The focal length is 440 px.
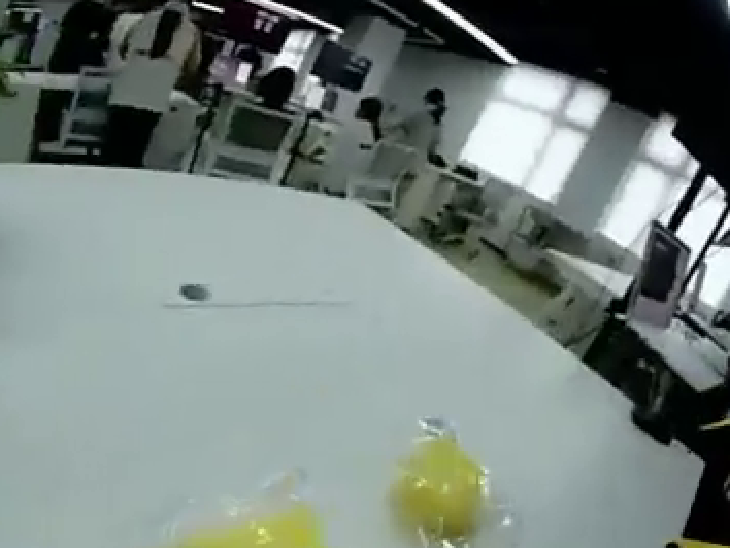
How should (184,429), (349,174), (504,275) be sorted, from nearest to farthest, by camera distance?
(184,429)
(349,174)
(504,275)

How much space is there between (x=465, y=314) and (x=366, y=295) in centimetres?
20.7

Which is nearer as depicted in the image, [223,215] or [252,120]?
[223,215]

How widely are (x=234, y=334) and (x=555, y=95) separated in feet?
18.255

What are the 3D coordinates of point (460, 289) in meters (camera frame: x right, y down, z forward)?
(0.206, 0.032, 0.927)

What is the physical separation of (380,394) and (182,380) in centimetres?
21.5

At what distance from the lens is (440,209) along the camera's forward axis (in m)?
4.781

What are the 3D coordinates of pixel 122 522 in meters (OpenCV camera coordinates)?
(-0.170, 0.151, 0.222)

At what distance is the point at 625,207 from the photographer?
4.195m

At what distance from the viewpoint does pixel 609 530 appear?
35.7cm

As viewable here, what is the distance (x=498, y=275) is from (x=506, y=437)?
4042mm

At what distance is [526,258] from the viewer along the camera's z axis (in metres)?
4.783

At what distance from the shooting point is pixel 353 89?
3702mm

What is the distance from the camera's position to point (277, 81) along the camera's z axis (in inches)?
94.61

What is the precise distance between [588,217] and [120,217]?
4.847 meters

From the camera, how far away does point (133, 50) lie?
198.7 centimetres

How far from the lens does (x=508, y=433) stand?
478 mm

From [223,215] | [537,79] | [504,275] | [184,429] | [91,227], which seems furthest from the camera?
[537,79]

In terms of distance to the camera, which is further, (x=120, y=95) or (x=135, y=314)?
(x=120, y=95)

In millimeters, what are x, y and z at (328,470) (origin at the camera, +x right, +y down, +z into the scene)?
(-34, 162, 338)

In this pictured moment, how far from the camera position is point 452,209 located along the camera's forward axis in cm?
476.5

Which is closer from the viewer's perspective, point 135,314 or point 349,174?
point 135,314

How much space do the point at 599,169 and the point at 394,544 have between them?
5.129 metres
